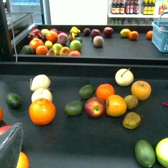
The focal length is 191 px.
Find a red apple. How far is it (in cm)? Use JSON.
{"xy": [95, 107], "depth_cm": 72.5}
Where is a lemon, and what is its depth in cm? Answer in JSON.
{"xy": [125, 33], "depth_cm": 162.3}
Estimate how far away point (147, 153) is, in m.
0.546
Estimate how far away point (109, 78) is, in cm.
101.7
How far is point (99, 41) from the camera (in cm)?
141.6
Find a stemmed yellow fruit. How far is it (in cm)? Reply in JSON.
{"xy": [141, 90], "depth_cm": 81.3}
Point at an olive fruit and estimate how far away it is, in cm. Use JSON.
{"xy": [130, 101], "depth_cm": 76.3}
